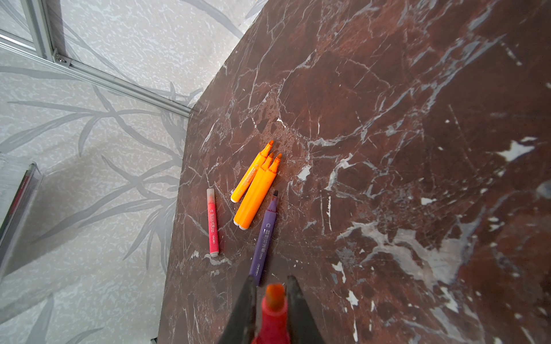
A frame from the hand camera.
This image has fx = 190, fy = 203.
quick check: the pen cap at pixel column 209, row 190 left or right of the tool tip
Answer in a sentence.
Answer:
To center on the pen cap at pixel column 209, row 190, the arm must translate left.
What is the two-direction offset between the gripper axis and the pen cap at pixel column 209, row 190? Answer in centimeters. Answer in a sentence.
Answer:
To center the pen cap at pixel column 209, row 190 on the tool axis, the gripper moves 12.3 cm to the left and 13.2 cm down.
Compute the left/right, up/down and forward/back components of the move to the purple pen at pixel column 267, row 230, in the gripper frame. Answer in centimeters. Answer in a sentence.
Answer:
The fingertips will meet the purple pen at pixel column 267, row 230 after a gripper-frame move of 0.1 cm to the right, 8.5 cm down and 13.1 cm forward.
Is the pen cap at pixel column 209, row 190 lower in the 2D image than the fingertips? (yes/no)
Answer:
No.
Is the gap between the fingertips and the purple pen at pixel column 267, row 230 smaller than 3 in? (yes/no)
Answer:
No.
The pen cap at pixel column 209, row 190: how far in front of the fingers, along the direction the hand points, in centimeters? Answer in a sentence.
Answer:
The forward distance from the fingertips along the gripper's pointing direction to the pen cap at pixel column 209, row 190 is 30.0 cm.
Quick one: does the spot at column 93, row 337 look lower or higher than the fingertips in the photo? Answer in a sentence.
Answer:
The spot at column 93, row 337 is lower in the photo.
